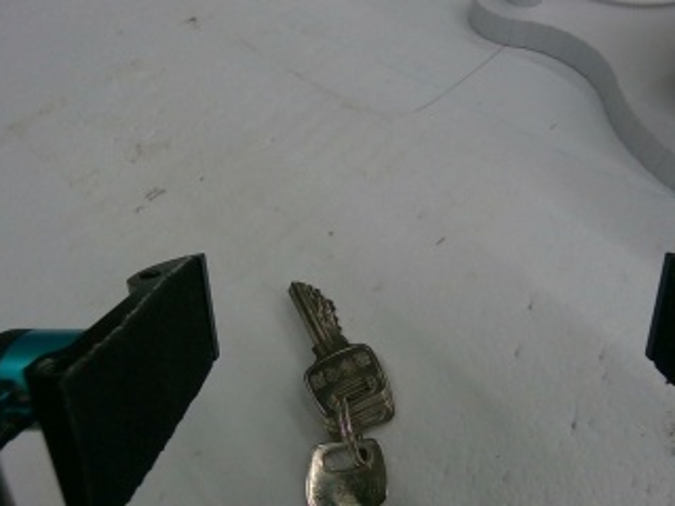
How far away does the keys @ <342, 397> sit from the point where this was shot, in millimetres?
143
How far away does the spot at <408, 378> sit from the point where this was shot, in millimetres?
153
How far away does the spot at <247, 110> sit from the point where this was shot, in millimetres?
239
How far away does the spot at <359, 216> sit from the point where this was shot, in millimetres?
194
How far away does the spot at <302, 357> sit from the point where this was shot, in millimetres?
161
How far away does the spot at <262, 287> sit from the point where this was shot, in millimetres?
179
